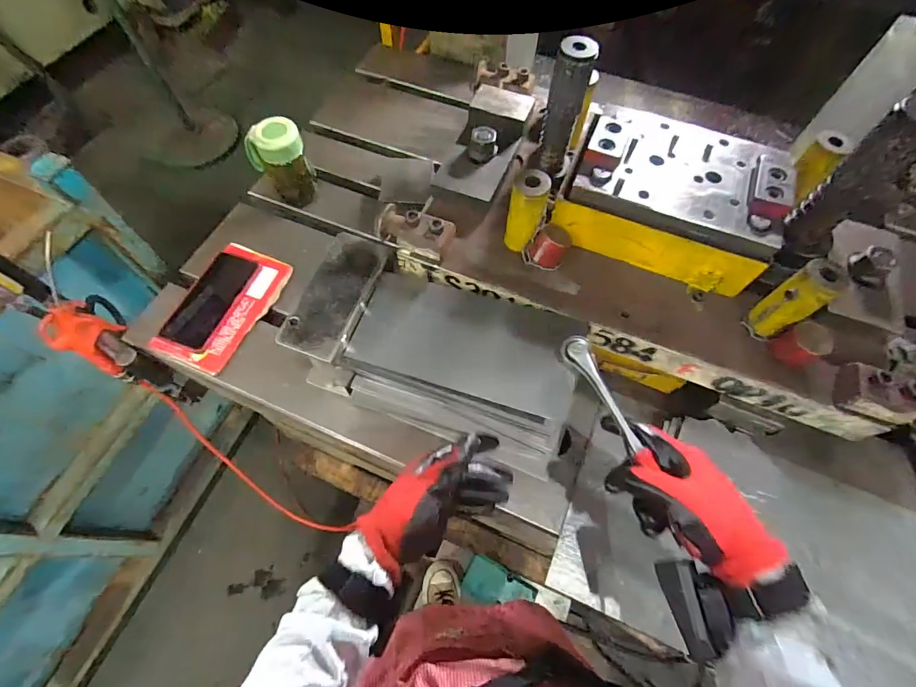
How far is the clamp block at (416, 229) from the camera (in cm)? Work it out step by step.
Edges: (379, 217), (449, 244)
Physical size ≈ 9.1 cm
Size in pixels = √((449 - 379)² + (244 - 217)²) = 75 px
Focal length ≈ 430 px
Distance = focal length × physical size / size in pixels = 430 × 9.1 / 75 = 52.2 cm
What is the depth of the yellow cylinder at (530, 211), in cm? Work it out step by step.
Edges: (535, 168), (518, 252)
Physical size ≈ 9.8 cm
Size in pixels = √((535 - 518)² + (252 - 168)²) = 86 px
Distance = focal length × physical size / size in pixels = 430 × 9.8 / 86 = 49.0 cm
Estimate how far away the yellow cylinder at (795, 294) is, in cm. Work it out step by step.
Edges: (750, 334), (840, 267)
Physical size ≈ 11.7 cm
Size in pixels = √((840 - 750)² + (334 - 267)²) = 112 px
Distance = focal length × physical size / size in pixels = 430 × 11.7 / 112 = 44.9 cm
